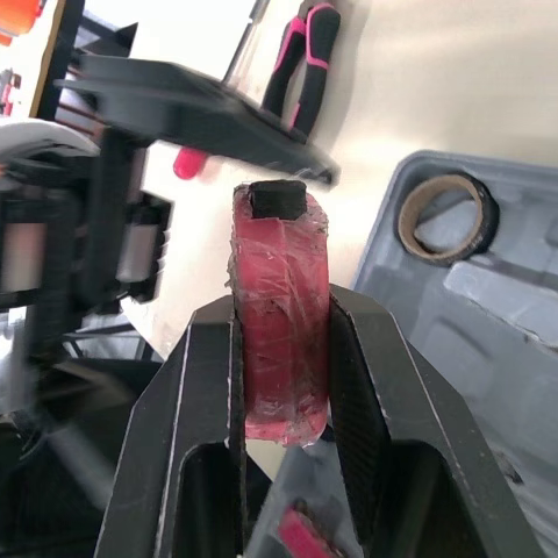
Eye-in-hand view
The red disc has a width of 1.7 cm.
A ruler laid along the red disc would read about 5.1 cm.
The distance from the camera to the pliers comes out to 27.9 cm.
Of the red disc and the tape roll, the camera is closer to the red disc.
